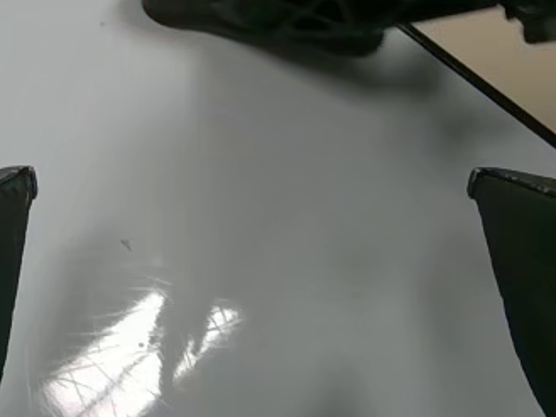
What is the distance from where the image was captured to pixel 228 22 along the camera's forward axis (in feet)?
0.599

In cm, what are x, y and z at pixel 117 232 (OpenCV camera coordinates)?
(-3.5, 0.5, 14.5)

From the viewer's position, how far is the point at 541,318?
0.092m

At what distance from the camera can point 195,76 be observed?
0.179 m

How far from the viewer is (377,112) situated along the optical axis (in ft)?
0.603

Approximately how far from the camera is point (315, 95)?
18.4 cm

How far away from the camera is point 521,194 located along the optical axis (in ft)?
0.319

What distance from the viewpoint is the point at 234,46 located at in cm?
18.6

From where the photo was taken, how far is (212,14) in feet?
0.586

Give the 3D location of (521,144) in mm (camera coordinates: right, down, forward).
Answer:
(64, -18, 185)

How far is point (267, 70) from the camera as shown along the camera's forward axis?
18.5 cm

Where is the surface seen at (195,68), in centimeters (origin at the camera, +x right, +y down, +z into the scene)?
(-2.3, -3.9, 18.0)
